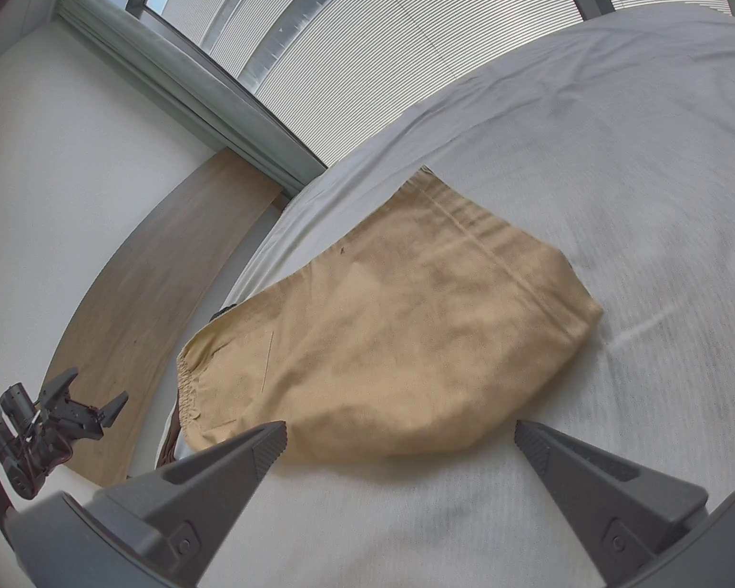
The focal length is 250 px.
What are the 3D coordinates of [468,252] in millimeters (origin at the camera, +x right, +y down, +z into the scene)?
(61, -26, 142)

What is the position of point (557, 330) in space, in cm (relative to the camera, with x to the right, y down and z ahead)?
(7.5, 1.4, 8.0)

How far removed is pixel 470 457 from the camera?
0.296ft

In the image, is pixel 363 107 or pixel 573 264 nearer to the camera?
pixel 573 264

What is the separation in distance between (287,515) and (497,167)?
343mm

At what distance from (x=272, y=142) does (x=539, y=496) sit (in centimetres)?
136.5

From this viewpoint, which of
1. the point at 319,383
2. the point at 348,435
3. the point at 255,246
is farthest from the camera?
the point at 255,246

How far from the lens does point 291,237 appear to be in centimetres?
65.2

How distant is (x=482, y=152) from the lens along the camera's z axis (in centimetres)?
22.5

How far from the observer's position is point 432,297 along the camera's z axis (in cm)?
14.3

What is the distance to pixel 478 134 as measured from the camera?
0.258 m

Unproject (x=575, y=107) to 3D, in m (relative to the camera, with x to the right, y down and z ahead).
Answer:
(0.200, -0.191, 0.156)

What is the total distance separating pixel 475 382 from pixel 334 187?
66.9 cm

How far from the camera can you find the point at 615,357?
0.066 m

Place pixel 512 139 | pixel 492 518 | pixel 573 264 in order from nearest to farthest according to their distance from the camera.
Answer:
pixel 492 518 → pixel 573 264 → pixel 512 139

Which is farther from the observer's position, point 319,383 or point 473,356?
point 319,383

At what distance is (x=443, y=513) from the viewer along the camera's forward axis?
0.275ft

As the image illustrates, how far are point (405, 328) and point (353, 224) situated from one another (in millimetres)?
255

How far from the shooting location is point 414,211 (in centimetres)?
23.8

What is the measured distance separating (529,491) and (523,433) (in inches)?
0.96

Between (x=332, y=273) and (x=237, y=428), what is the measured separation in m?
0.186

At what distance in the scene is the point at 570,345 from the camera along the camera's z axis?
0.075 m

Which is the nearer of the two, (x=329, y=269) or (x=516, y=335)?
(x=516, y=335)
